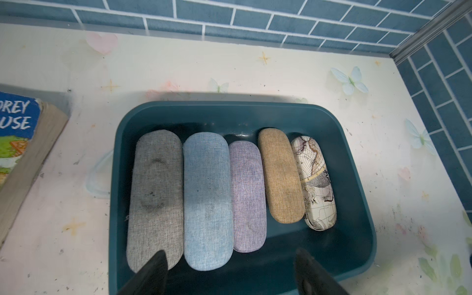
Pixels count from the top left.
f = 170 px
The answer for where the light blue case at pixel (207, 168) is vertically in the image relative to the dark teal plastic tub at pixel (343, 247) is up.
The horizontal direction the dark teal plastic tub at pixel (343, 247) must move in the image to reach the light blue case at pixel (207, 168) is left.
